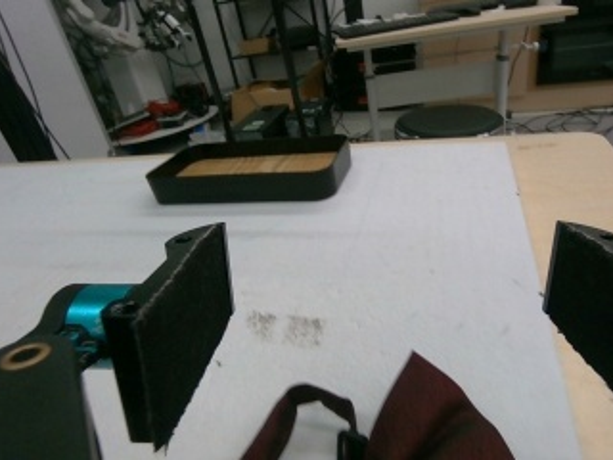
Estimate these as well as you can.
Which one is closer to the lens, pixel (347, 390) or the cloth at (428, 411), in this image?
cloth at (428, 411)

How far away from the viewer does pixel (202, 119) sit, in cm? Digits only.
296.4

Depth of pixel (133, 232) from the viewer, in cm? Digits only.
40.3

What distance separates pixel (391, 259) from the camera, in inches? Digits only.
11.3

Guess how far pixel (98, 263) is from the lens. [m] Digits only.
0.365

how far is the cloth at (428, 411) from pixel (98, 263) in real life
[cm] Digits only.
30.7

